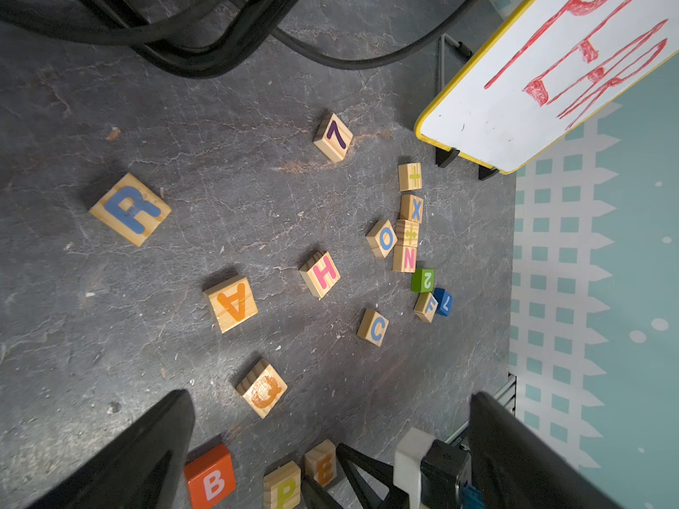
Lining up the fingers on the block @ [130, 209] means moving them 11.5cm left and 3.2cm up.
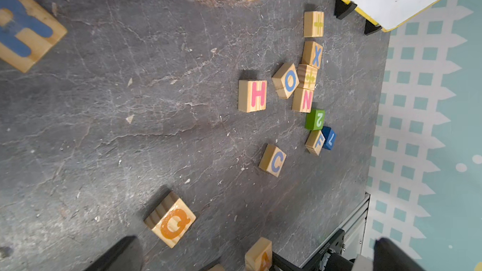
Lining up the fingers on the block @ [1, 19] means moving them 11.6cm left and 7.6cm up.
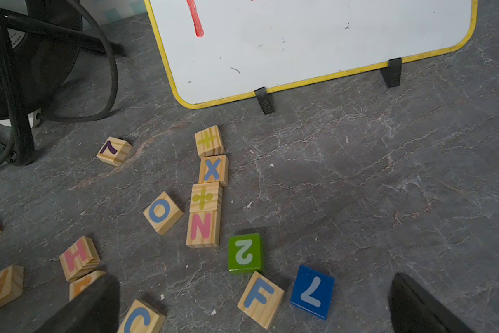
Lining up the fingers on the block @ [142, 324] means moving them 9.9cm left and 15.4cm down.
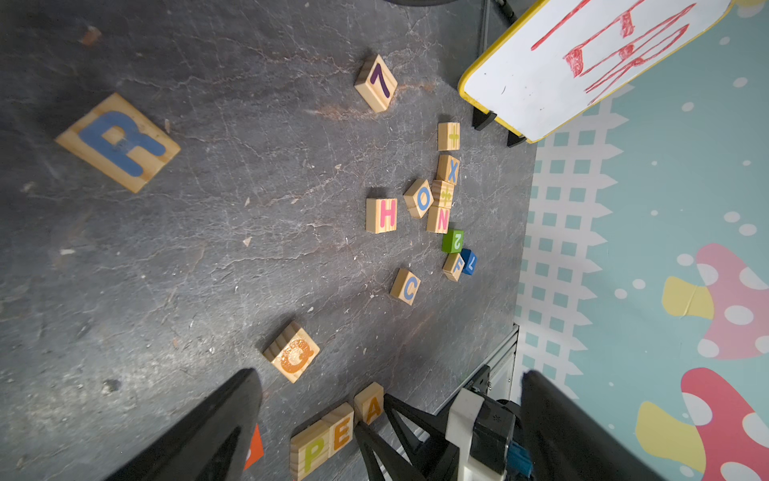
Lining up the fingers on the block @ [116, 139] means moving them 12.0cm left and 7.0cm up.
